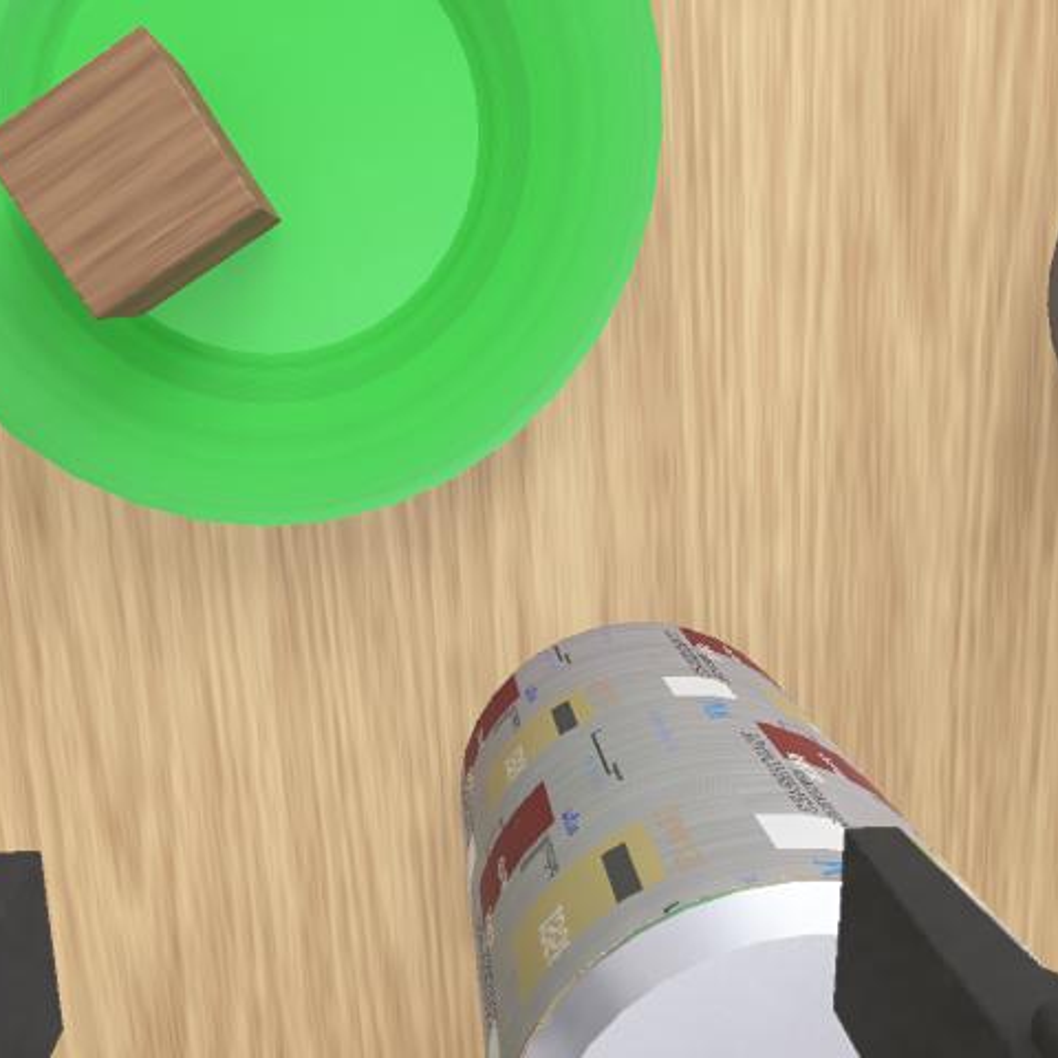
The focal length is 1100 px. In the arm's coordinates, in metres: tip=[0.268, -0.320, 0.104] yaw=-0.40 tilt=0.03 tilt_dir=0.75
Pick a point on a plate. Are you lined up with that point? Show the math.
Plate: pixel (333, 320)
Where the gripper would land: (425, 604)
Error right in the image: about -0.016 m
Error up in the image: about 0.058 m
Image right, in the arm's axes = (cos(yaw), sin(yaw)) = (cos(-0.40), sin(-0.40)) = (0.921, -0.389)
Image up, in the arm's axes = (-sin(yaw), cos(yaw)) = (0.389, 0.921)
Move = error right * image right + error up * image up = -0.016 * (0.921, -0.389) + 0.058 * (0.389, 0.921) = (0.008, 0.060) m
Target = tip + move = (0.268, -0.320) + (0.008, 0.060) = (0.276, -0.260) m
Distance to move = sqrt(0.008^2 + 0.060^2) = 0.061 m
Lined up (within 0.02 m)? 0.061 >= 0.02, so no
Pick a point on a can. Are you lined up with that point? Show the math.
Can: pixel (657, 854)
Where the gripper would land: (425, 604)
Error right in the image: about 0.028 m
Error up in the image: about -0.008 m
Image right, in the arm's axes = (cos(yaw), sin(yaw)) = (cos(-0.40), sin(-0.40)) = (0.921, -0.389)
Image up, in the arm's axes = (-sin(yaw), cos(yaw)) = (0.389, 0.921)
Move = error right * image right + error up * image up = 0.028 * (0.921, -0.389) + (-0.008) * (0.389, 0.921) = (0.023, -0.018) m
Target = tip + move = (0.268, -0.320) + (0.023, -0.018) = (0.291, -0.338) m
Distance to move = sqrt(0.023^2 + (-0.018)^2) = 0.029 m
Lined up (within 0.02 m)? 0.029 >= 0.02, so no
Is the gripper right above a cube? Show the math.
Cube: pixel (128, 179)
Where the gripper would land: (425, 604)
Error right in the image: about -0.045 m
Error up in the image: about 0.082 m
Image right, in the arm's axes = (cos(yaw), sin(yaw)) = (cos(-0.40), sin(-0.40)) = (0.921, -0.389)
Image up, in the arm's axes = (-sin(yaw), cos(yaw)) = (0.389, 0.921)
Move = error right * image right + error up * image up = -0.045 * (0.921, -0.389) + 0.082 * (0.389, 0.921) = (-0.010, 0.093) m
Target = tip + move = (0.268, -0.320) + (-0.010, 0.093) = (0.258, -0.227) m
Distance to move = sqrt((-0.010)^2 + 0.093^2) = 0.094 m
Lined up (within 0.02 m)? 0.094 >= 0.02, so no
